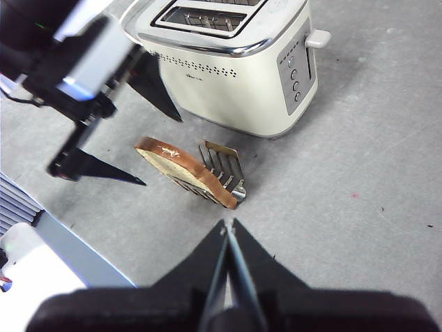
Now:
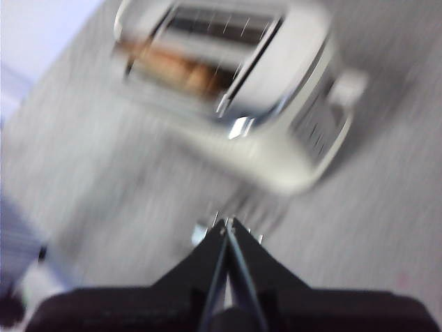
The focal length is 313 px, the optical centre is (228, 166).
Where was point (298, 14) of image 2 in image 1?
out of view
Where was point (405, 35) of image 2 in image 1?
[356, 37]
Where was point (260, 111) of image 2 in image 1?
[259, 38]
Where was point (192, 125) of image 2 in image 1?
[203, 59]
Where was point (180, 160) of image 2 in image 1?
[173, 124]
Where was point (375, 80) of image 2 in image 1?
[334, 65]
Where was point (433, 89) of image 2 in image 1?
[376, 70]
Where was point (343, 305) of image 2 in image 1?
on the gripper
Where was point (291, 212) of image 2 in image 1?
[270, 154]
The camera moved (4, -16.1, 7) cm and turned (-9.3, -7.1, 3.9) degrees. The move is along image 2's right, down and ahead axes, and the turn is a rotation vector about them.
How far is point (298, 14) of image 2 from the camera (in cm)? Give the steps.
In image 1: out of view, so can't triangulate
Depth: about 27.7 cm
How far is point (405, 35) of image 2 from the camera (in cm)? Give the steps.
In image 1: (356, 37)
Lens distortion: small
With the camera's turn undone = (356, 37) rotated by (9.3, 7.1, -3.9) degrees = (406, -50)
Disparity in y = -50 - 35 = -85 px
Pixels from centre = -50 - 166 = -216 px
Depth = (focal length * move down - pixels from centre * move ahead) / disparity = (313 * (-16.1) - (-216) * 7) / (-85) = (-5039.3 - (-1512)) / (-85) = -3527.3 / (-85) = 41.5 cm
